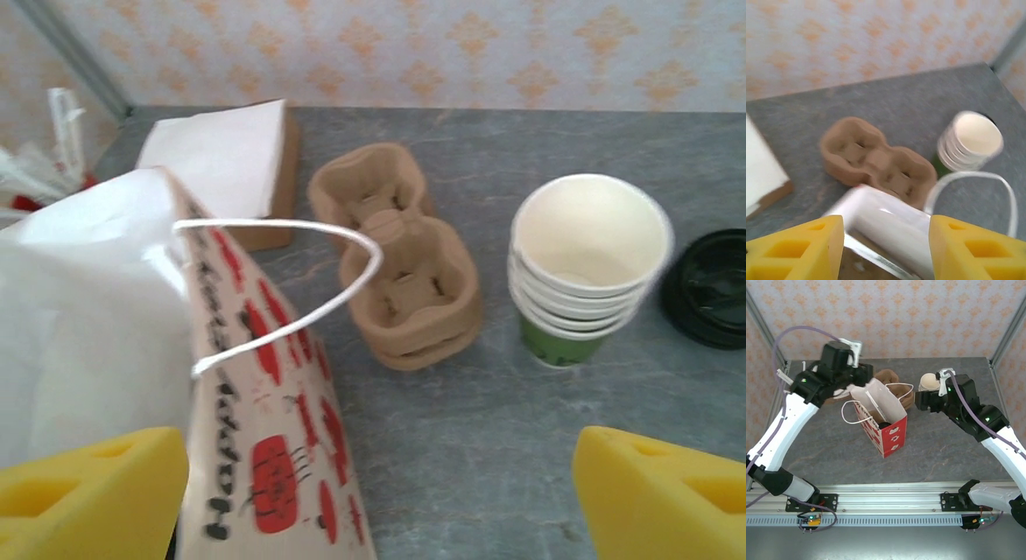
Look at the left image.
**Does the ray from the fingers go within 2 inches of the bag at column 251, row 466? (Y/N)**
N

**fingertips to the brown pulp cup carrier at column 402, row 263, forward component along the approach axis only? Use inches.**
Projected onto the approach axis, the distance from the fingertips to the brown pulp cup carrier at column 402, row 263 comes to 12.0 inches.

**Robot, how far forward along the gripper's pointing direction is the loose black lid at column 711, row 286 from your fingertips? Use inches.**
Along where the gripper points, the separation between its tips and the loose black lid at column 711, row 286 is 10.4 inches.

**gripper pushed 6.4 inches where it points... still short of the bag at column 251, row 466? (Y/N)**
N

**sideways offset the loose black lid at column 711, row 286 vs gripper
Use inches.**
The lateral shift required before the jaws line up with the loose black lid at column 711, row 286 is 10.9 inches to the right.

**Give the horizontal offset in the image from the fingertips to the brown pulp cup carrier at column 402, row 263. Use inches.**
The left/right gap between the gripper fingers and the brown pulp cup carrier at column 402, row 263 measures 0.9 inches to the right.

